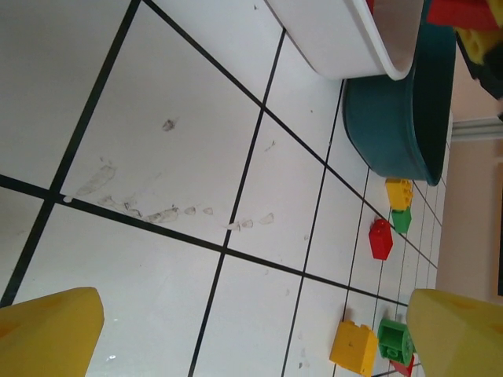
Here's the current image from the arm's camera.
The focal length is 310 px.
the yellow lego left or right of hand ... right
gripper approach distance the yellow lego (mm) ... 131
the yellow lego height off gripper centerline, wrist view (mm) ... down by 196
